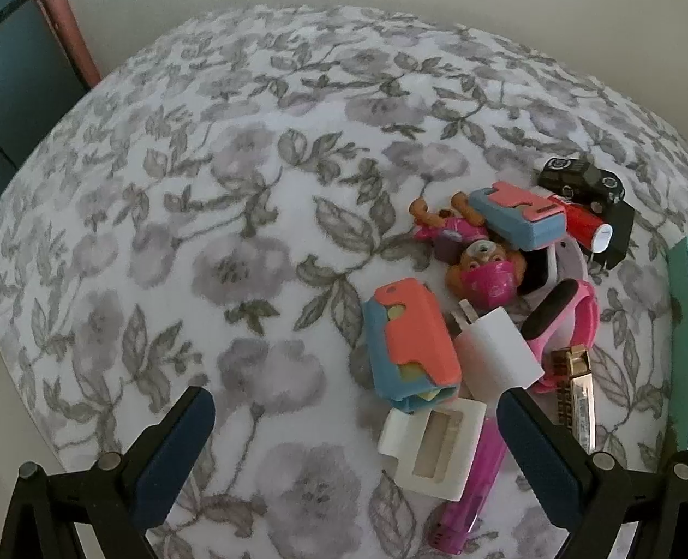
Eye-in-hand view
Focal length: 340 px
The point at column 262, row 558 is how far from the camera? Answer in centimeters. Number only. 14.0
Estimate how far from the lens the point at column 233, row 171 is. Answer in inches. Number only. 10.4
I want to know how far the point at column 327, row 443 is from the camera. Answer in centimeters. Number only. 17.0
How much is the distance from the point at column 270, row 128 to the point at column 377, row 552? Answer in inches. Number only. 13.2
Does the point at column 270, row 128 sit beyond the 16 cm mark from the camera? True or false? True
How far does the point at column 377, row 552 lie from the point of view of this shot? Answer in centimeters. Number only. 13.9
